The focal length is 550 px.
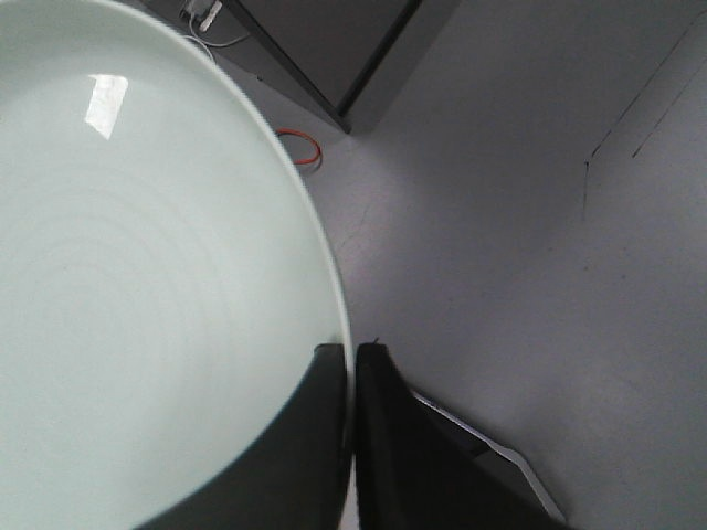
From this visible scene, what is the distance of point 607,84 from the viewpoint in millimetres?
1097

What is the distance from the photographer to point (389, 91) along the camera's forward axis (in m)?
1.256

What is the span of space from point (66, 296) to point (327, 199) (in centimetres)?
107.9

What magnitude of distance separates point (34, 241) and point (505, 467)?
968 millimetres

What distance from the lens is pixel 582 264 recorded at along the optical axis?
1021mm

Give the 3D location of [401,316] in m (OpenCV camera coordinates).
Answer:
(0.099, 0.142, 1.117)

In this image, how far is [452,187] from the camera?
114.8 centimetres

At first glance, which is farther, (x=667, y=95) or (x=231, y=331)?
(x=667, y=95)

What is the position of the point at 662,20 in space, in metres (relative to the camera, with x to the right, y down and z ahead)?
(0.615, -0.453, 1.095)

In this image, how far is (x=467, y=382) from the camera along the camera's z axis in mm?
1043

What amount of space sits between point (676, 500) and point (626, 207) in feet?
1.653

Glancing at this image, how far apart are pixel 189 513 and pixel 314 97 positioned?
107.8cm

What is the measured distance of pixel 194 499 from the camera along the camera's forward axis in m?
0.062

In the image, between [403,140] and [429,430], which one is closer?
[429,430]

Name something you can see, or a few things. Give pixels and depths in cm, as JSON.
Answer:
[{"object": "plate", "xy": [145, 277], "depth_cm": 16.1}]

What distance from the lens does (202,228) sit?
0.155 meters

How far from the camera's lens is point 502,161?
1126 millimetres

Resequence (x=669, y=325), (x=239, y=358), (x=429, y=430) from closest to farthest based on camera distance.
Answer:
(x=429, y=430) < (x=239, y=358) < (x=669, y=325)
